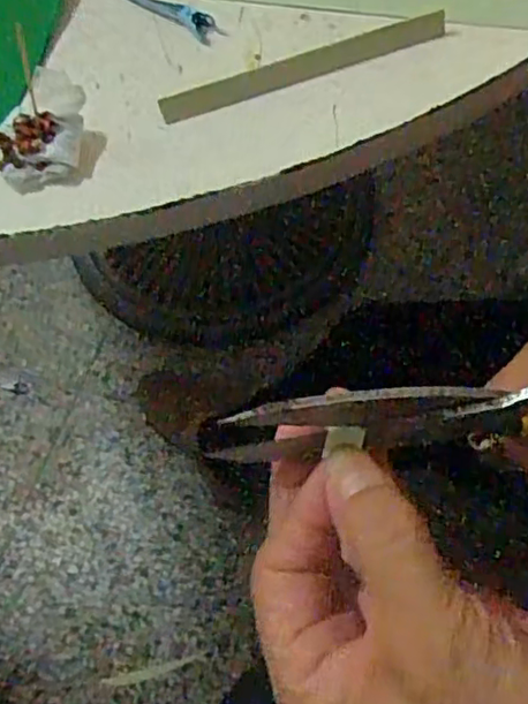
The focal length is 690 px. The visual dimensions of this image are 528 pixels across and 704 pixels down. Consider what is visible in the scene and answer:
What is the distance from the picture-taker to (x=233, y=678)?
0.885 metres

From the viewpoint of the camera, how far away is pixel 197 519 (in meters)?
0.976

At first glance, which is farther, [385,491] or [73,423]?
[73,423]

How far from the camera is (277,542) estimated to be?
0.223m

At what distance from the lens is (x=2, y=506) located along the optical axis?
100.0 centimetres

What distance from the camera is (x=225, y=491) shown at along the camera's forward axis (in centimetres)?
98.6

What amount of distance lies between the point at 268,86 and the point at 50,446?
81.5 cm

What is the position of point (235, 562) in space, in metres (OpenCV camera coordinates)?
(-0.036, 0.276, 0.944)

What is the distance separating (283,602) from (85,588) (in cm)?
80.3

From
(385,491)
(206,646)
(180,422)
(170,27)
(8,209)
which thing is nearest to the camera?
(385,491)

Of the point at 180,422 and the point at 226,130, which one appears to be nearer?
the point at 226,130

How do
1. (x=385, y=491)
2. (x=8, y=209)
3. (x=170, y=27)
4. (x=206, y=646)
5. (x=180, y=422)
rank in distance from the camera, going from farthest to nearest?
(x=180, y=422), (x=206, y=646), (x=170, y=27), (x=8, y=209), (x=385, y=491)

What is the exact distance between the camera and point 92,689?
2.936 ft

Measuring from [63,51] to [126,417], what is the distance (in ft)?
2.391

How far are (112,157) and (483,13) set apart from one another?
0.203 meters

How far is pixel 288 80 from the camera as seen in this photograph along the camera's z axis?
0.334 metres

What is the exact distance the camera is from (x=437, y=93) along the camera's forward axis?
326 millimetres

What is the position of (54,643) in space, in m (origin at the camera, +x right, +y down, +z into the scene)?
(-0.263, 0.365, 0.918)

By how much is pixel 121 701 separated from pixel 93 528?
215 millimetres

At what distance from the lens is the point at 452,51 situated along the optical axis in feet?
1.097

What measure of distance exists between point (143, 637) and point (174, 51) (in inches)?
30.39

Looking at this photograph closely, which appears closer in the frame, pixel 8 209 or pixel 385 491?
pixel 385 491

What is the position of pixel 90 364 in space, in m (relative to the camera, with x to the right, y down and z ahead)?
(-0.265, 0.016, 1.079)
